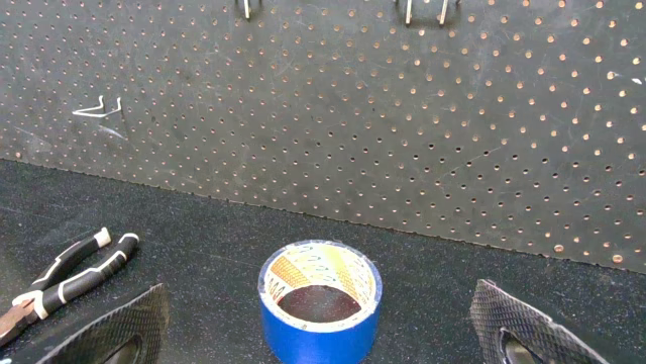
Input: Is the pliers seen at (72, 290) located on the left relative to the gripper in this image? True or false?
Output: true
Input: how far from the tape seen at (321, 299) are the gripper tips right now
Output: about 202 mm
Input: To have my jaws aim straight at the pliers seen at (72, 290), which way in my camera view: up or down?
Output: down
Input: How far does the hand need to go straight ahead to be even with the pliers seen at (72, 290)?
Output: about 130 mm
